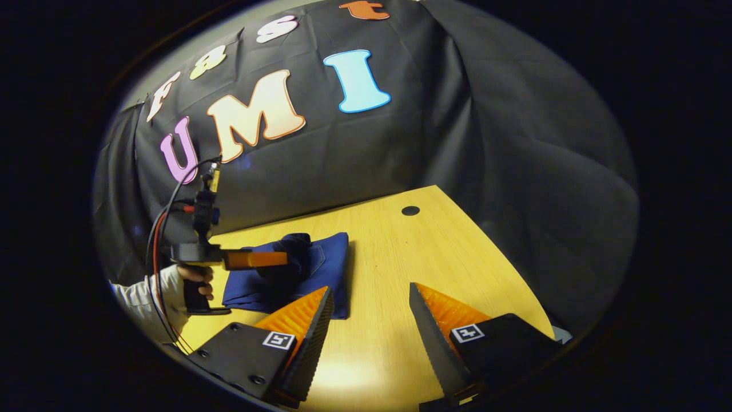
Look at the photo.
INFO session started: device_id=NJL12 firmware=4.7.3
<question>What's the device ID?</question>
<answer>NJL12</answer>
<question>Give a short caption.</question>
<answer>Grippers over folded blue cloth</answer>
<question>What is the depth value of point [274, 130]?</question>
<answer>50.8 cm</answer>
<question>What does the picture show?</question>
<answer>A fisheye view of a gripper with orange-lined jaws over a wooden table, where a hand holds another gripper by a folded blue cloth, with colorful letters on a black backdrop behind.</answer>
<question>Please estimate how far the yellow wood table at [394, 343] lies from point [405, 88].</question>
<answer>74.6 cm</answer>
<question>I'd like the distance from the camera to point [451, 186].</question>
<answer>67.7 cm</answer>
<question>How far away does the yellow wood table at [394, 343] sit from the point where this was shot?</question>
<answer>20.9 cm</answer>
